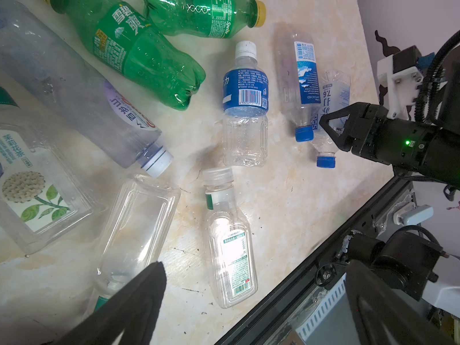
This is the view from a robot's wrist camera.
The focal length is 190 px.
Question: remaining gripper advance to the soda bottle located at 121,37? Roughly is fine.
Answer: 15 cm.

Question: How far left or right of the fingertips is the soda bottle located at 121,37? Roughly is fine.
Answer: 12 cm to the left.

